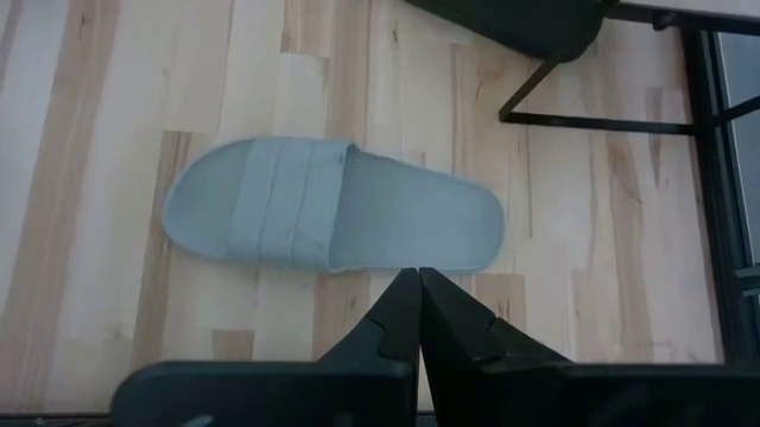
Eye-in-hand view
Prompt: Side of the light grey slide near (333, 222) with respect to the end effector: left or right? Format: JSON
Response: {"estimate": "left"}

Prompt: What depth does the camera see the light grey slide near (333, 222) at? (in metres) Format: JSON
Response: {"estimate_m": 0.251}

